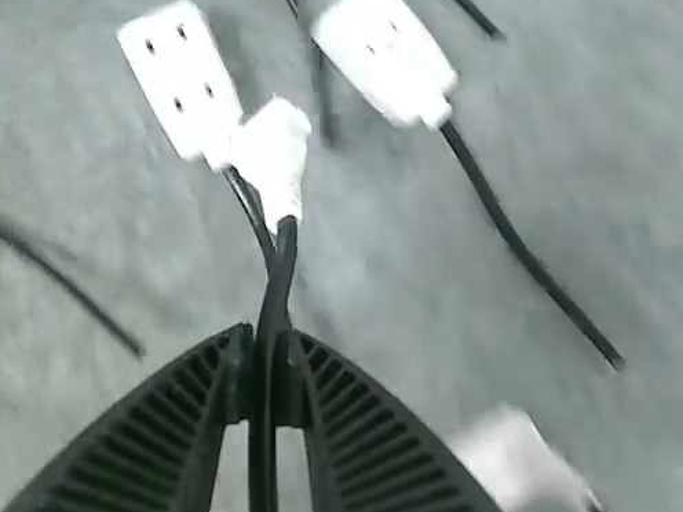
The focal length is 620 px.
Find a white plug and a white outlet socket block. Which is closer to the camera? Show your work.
White plug: at (259, 139), depth ≈ 19.3 cm
White outlet socket block: at (372, 36), depth ≈ 22.6 cm
Comparison: 19.3 < 22.6
Closer to the camera: white plug
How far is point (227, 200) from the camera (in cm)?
24.5
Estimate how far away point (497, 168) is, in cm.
26.0
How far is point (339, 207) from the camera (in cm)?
25.1
